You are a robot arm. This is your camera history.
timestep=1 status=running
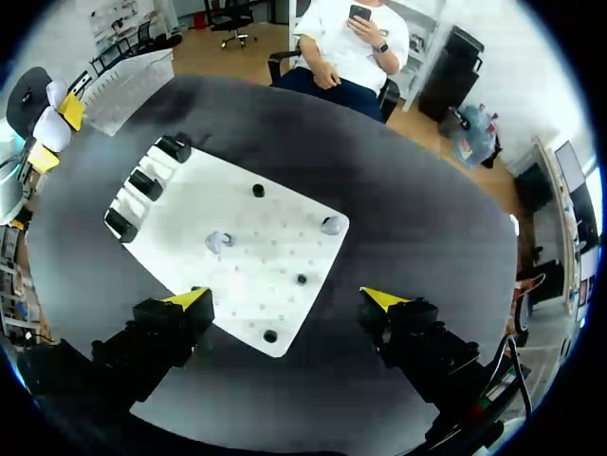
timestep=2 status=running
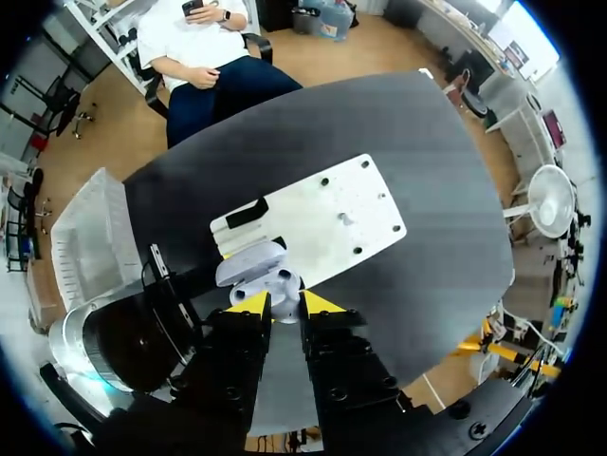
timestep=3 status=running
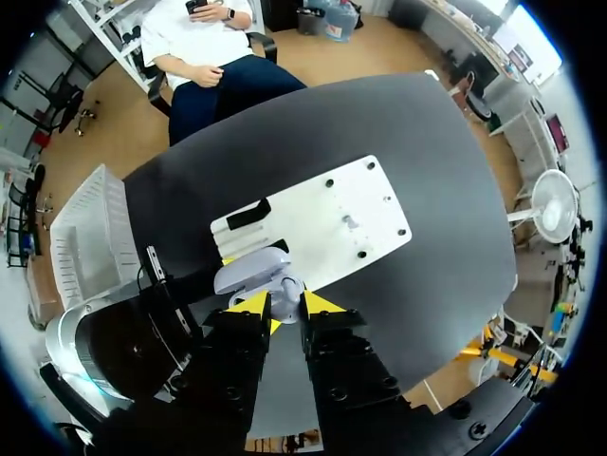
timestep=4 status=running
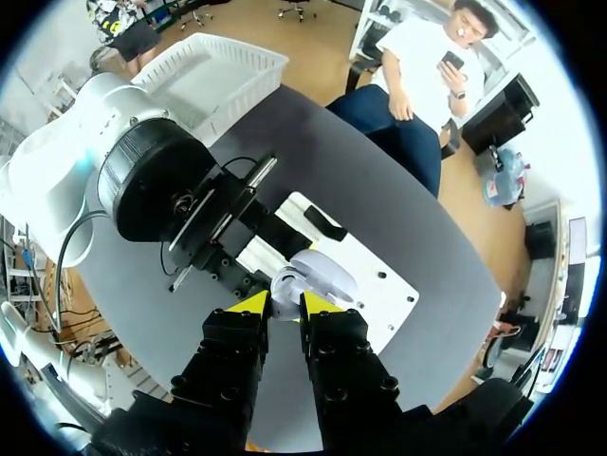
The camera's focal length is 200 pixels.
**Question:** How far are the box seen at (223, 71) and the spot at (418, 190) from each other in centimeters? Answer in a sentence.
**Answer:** My estimate is 53 centimeters.

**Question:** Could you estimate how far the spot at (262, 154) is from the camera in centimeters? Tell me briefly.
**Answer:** 34 centimeters.

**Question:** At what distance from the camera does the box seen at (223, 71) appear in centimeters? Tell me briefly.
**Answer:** Maybe 38 centimeters.

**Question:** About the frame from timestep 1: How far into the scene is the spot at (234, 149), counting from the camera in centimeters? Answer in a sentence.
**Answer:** It's roughly 24 centimeters from the lens.

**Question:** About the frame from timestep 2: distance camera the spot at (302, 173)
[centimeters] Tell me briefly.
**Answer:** 33 centimeters or so.

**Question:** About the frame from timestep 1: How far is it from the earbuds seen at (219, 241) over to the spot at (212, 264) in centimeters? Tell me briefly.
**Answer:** approx 3 centimeters

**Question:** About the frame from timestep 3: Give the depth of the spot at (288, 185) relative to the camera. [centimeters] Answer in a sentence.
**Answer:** The spot at (288, 185) sits about 32 centimeters away.

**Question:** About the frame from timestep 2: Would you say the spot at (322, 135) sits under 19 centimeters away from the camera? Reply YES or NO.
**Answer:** NO.

